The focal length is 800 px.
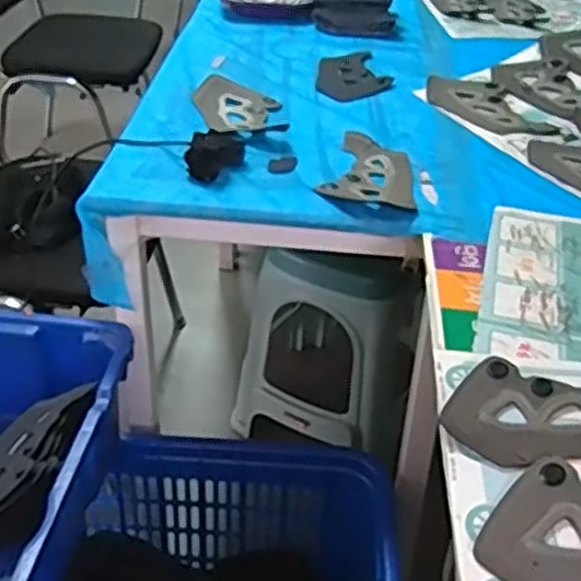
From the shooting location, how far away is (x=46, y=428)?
1.06 m

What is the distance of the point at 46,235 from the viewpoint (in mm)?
1474

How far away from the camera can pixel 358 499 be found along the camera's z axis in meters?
1.17

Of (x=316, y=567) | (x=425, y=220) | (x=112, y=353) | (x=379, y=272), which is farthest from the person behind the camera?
(x=379, y=272)

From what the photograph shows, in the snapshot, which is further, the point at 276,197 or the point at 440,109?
the point at 440,109

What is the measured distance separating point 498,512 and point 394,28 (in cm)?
121.9

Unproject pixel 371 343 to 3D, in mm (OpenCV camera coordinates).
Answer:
(153, 98, 1499)

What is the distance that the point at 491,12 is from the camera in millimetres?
1750

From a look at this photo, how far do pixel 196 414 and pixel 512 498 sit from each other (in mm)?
1382

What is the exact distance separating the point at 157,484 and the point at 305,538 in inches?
9.60

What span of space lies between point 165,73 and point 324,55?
12.47 inches

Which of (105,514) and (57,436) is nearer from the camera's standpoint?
(57,436)

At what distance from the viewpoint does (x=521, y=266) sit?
2.960ft

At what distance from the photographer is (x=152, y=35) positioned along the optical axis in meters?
2.50

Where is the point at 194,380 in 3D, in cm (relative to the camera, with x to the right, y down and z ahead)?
(-23.3, 21.8, 196.5)

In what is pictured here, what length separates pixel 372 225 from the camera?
98.7cm

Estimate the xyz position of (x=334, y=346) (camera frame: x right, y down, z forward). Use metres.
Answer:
(0.110, 0.138, 1.985)

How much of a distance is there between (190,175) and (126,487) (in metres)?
0.51

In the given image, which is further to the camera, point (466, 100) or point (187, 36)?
point (187, 36)

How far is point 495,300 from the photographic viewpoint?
33.54 inches

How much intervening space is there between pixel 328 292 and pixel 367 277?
8.5 centimetres

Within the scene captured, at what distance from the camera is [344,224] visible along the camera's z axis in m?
0.99

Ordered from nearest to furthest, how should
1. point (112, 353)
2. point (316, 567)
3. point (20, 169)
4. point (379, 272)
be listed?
point (112, 353) → point (316, 567) → point (379, 272) → point (20, 169)
